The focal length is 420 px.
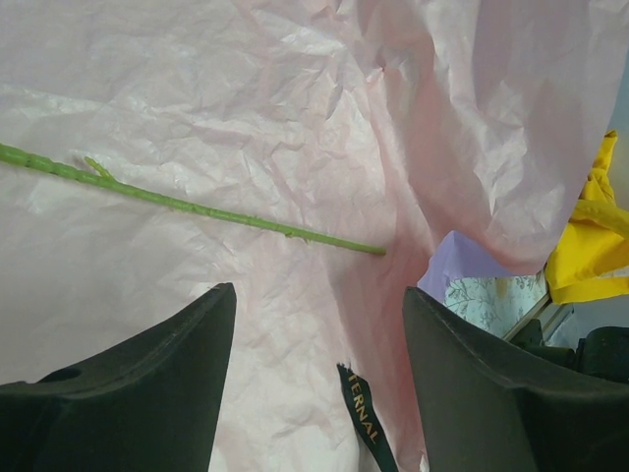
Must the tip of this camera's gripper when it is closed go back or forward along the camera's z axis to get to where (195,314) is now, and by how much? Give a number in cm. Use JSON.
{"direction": "back", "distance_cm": 3.6}

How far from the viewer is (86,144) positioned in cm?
19.3

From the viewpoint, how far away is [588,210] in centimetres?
56.6

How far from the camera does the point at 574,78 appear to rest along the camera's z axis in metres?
0.286

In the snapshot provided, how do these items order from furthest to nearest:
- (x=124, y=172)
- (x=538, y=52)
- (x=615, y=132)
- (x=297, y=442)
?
(x=615, y=132), (x=538, y=52), (x=297, y=442), (x=124, y=172)

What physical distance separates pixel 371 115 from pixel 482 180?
0.103 meters

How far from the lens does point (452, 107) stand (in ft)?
1.031

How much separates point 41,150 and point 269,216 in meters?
0.123

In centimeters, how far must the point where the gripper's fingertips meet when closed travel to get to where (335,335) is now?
15.9

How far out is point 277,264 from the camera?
26.8 centimetres

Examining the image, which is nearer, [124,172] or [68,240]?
[68,240]

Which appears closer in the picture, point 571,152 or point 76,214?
point 76,214

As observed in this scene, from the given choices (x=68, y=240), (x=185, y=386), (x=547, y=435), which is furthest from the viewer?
(x=68, y=240)

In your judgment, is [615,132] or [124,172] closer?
[124,172]

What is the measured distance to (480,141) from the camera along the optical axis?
32.1cm

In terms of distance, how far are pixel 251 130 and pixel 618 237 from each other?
0.566m

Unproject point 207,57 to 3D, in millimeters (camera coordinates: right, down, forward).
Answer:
(-60, -101, 241)

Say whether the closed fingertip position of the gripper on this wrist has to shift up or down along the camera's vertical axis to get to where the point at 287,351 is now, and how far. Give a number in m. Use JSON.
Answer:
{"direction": "down", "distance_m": 0.052}

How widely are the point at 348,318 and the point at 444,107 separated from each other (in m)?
0.174

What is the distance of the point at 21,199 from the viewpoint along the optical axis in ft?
0.569

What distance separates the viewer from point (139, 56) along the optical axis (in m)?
0.213

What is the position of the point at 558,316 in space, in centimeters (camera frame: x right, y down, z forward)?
(40.3, 13.2, 67.8)

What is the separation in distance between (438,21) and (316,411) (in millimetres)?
286

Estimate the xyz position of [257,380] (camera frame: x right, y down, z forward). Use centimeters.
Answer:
(-3.3, 8.4, 24.5)

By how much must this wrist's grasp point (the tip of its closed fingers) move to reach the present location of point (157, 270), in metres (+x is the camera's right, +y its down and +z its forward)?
(-0.079, -0.003, 0.059)

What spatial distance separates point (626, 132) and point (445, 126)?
51.4 centimetres

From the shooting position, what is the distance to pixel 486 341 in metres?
0.092
